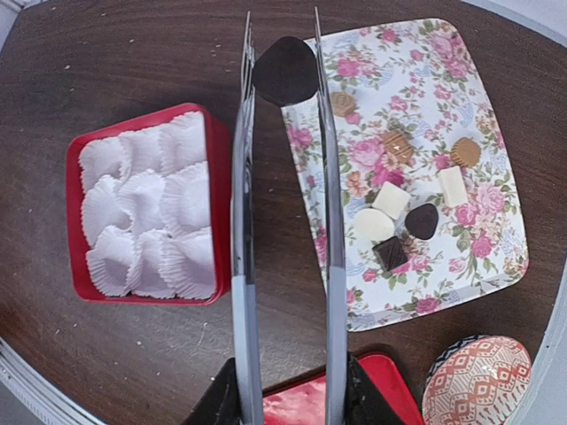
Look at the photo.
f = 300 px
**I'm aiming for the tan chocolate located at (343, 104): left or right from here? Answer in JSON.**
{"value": "right"}

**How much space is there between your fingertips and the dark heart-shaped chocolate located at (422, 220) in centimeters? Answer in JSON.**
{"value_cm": 20}

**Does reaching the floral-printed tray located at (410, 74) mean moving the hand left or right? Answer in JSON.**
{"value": "right"}

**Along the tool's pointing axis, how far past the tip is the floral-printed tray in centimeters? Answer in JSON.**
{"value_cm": 25}

